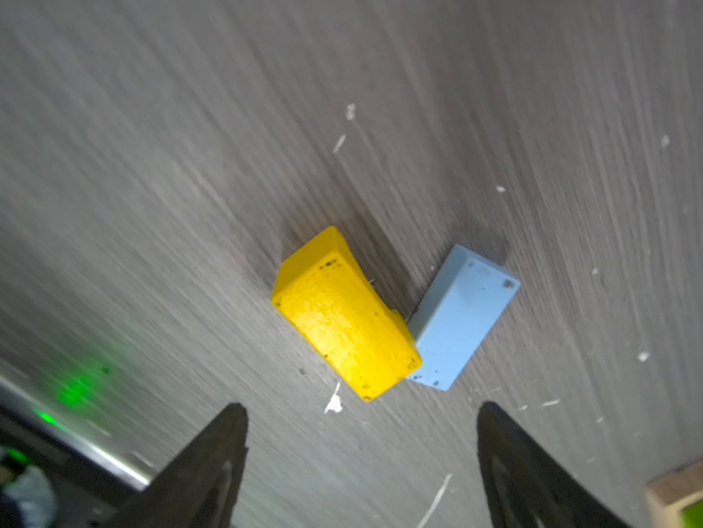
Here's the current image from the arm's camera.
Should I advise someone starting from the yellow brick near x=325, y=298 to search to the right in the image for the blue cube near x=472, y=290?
Yes
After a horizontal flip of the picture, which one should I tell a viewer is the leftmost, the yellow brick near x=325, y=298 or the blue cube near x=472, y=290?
The blue cube
